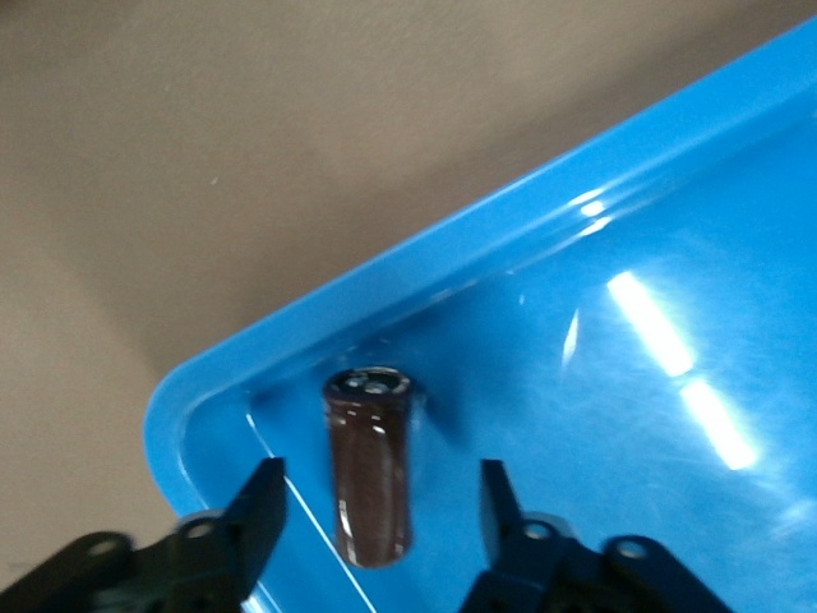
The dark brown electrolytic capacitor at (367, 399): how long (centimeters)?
That's around 6.5 cm.
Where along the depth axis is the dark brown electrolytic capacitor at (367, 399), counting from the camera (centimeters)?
Around 15.0 cm.
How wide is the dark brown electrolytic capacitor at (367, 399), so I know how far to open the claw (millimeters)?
I'd estimate 23 mm.
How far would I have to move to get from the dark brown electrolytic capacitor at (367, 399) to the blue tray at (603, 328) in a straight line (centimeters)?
About 7.7 cm apart.
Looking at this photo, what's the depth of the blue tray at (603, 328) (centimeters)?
About 15.6 cm.
